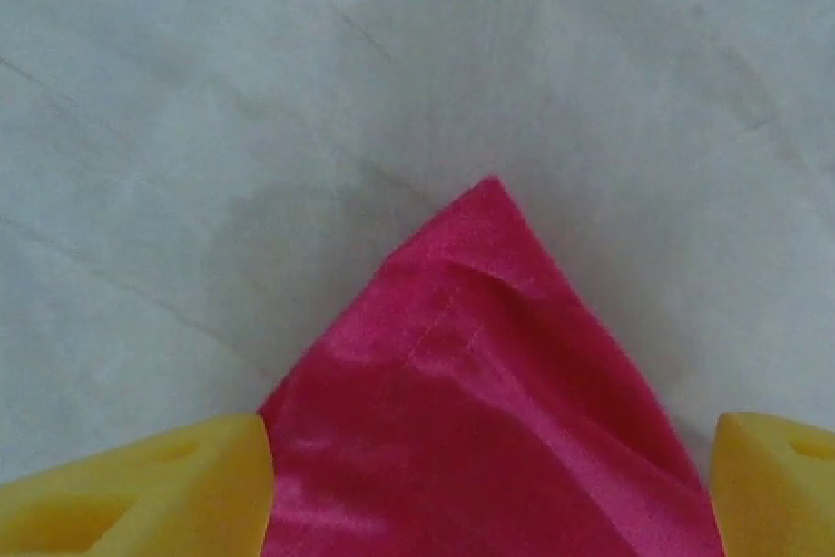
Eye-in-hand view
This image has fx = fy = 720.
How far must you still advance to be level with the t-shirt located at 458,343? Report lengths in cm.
~1.9 cm.

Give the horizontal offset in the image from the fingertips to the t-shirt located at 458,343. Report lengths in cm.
Left by 0.5 cm.

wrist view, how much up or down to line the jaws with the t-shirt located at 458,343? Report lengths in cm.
Up by 0.2 cm.

